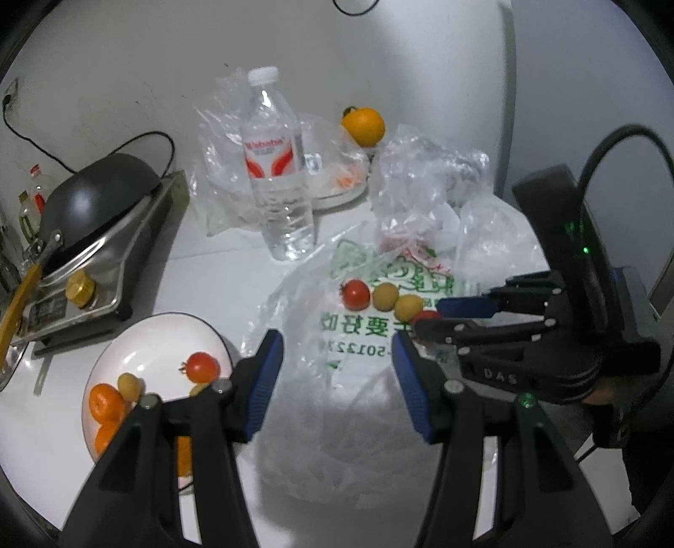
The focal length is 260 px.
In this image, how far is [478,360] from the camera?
11.5cm

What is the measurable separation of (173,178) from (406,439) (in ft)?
1.979

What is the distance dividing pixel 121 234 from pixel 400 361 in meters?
0.369

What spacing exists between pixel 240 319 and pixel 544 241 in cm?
25.8

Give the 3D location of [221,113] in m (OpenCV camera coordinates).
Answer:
(-0.150, -0.211, 0.271)

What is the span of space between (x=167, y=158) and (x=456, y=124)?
2.599 feet

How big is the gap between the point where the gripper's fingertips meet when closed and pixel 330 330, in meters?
0.104

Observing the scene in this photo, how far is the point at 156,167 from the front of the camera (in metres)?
0.474

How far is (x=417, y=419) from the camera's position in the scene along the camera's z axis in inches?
2.69

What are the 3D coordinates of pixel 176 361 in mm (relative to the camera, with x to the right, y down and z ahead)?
(-149, 84, 199)

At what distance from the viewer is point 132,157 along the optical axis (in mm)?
346

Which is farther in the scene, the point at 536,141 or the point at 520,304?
the point at 536,141

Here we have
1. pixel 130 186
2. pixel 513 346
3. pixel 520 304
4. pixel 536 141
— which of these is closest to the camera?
pixel 513 346

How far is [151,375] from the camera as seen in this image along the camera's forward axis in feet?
0.612

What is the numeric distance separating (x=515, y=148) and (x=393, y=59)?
0.371 m

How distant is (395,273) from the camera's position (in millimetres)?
284

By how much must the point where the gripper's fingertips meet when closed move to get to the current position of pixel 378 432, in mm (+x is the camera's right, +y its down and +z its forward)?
(32, 79, 26)

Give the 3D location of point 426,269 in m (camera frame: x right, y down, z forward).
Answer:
(0.101, -0.003, 0.273)

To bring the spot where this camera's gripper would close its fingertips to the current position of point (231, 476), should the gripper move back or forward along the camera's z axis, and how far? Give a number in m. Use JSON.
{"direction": "back", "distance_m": 0.088}

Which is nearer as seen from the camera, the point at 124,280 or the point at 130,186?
the point at 124,280

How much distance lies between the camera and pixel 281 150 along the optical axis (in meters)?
0.231

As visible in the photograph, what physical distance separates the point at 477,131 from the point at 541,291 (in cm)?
74.6

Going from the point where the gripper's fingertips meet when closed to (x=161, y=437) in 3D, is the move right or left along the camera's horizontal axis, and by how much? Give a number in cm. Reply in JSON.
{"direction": "left", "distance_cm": 5.1}

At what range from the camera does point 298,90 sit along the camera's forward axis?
477 millimetres

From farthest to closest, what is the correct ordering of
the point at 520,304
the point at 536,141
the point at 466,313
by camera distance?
the point at 536,141 > the point at 466,313 > the point at 520,304

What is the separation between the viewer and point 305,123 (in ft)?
1.107

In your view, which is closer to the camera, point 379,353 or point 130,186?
point 379,353
